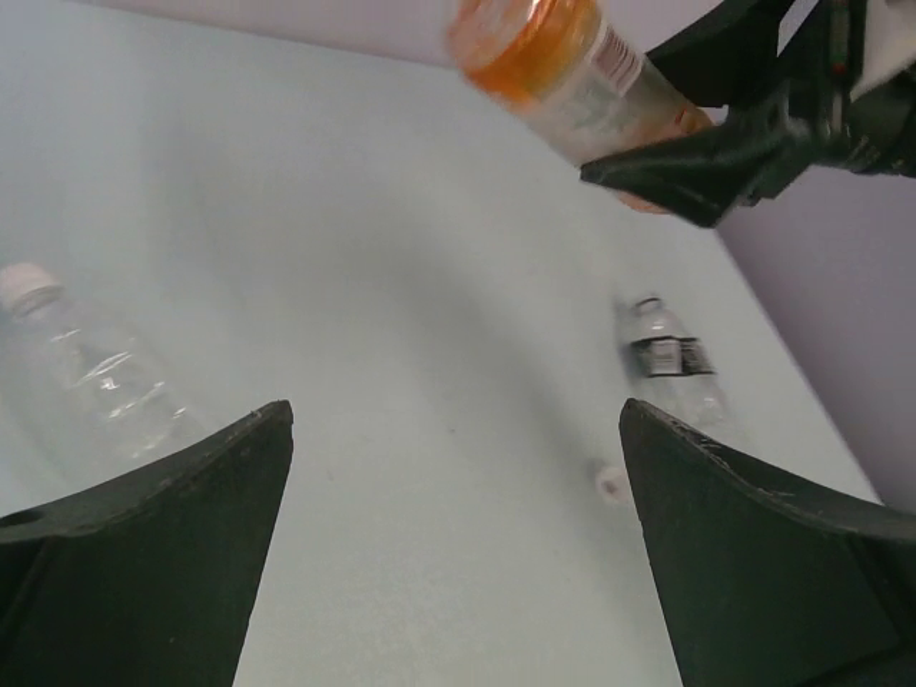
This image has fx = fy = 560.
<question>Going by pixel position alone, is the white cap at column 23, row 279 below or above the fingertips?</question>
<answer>above</answer>
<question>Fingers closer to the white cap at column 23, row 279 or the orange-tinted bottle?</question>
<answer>the orange-tinted bottle</answer>
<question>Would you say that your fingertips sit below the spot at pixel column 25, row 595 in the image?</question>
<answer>no</answer>
